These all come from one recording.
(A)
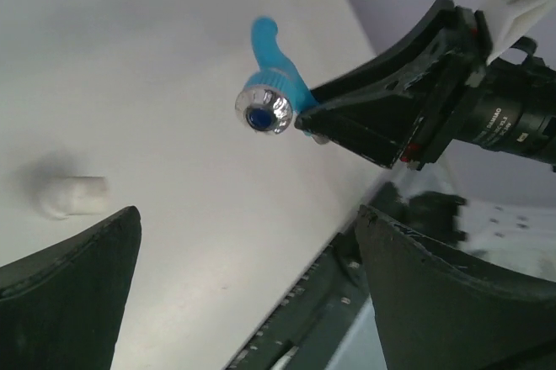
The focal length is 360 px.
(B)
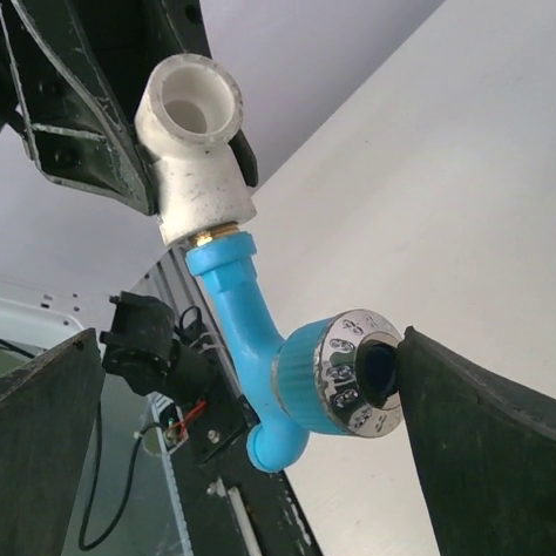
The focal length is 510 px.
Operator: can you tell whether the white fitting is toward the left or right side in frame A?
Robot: Left.
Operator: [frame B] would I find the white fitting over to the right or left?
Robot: Left.
